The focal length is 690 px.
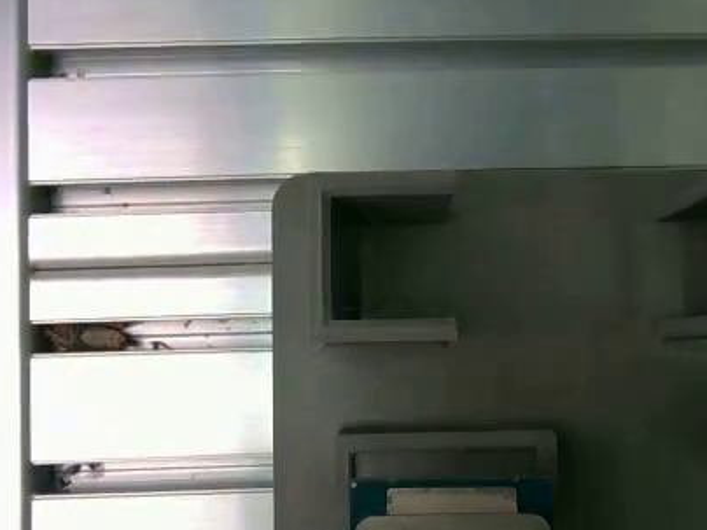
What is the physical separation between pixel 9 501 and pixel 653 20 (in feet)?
0.761

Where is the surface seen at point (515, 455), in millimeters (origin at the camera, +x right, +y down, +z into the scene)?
(42, 49, 174)

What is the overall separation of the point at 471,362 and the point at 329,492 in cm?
5.2

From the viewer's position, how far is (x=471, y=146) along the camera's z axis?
20.0 centimetres

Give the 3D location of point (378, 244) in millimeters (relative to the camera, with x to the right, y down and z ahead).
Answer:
(7, -6, 194)

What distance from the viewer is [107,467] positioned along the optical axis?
0.656 feet

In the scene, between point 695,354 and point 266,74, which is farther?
point 266,74

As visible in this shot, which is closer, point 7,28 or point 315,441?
point 315,441

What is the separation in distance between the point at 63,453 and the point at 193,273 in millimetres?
62

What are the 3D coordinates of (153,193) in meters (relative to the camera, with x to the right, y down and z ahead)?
(-0.057, -0.021, 0.207)

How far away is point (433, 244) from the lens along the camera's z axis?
0.634 feet

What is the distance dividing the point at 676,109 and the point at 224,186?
134 millimetres

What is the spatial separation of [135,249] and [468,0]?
0.121 m

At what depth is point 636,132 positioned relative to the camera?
197 mm

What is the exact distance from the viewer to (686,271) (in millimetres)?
188

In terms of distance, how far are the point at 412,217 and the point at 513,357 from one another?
48mm

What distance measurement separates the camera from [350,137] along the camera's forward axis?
0.202 metres

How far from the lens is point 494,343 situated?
7.44 inches

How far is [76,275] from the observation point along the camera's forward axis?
0.205 m

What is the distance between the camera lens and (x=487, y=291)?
0.191 meters
